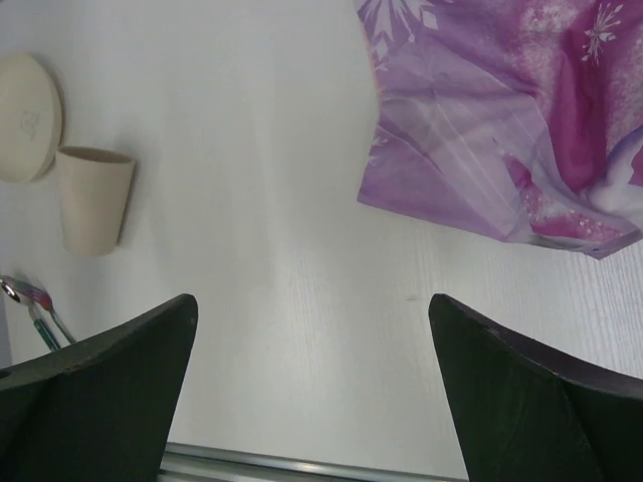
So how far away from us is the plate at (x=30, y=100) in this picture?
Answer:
~61.0cm.
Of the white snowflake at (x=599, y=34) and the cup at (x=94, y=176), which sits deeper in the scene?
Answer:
The cup.
